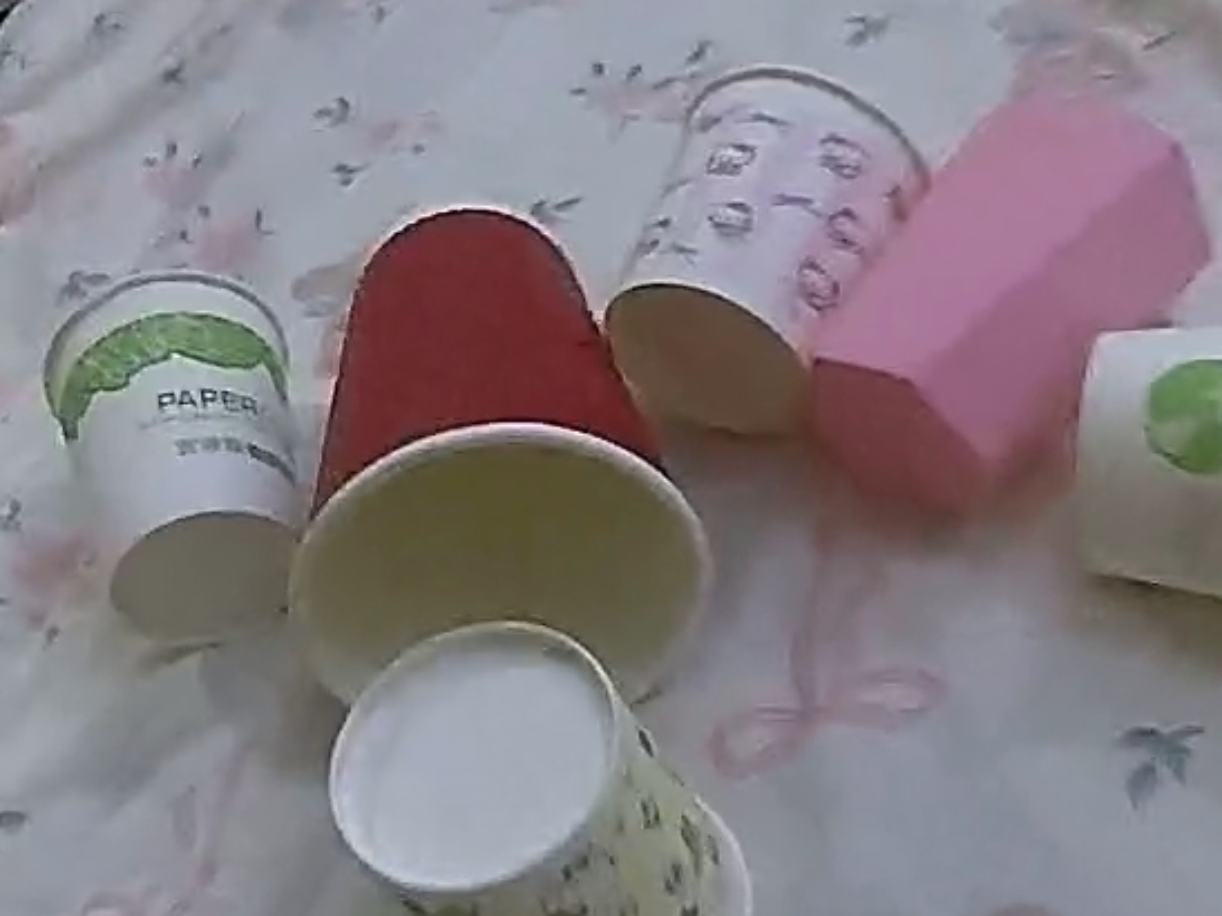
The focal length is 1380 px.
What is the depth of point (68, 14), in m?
0.557
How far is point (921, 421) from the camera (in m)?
0.286
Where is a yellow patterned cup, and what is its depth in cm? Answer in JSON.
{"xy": [570, 876], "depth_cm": 22.3}
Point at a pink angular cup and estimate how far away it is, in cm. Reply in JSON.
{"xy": [1004, 296], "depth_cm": 28.3}
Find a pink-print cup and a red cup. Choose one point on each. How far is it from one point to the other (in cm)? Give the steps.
Pink-print cup: pixel (769, 240), depth ≈ 30.2 cm
Red cup: pixel (479, 476), depth ≈ 25.9 cm
Difference in the image plane ≈ 8.3 cm
Depth difference = 30.2 - 25.9 = 4.3 cm
Straight-line distance = sqrt(difference in the image plane^2 + depth difference^2) = sqrt(8.3^2 + 4.3^2) = 9.3 cm
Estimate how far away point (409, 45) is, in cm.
48.8
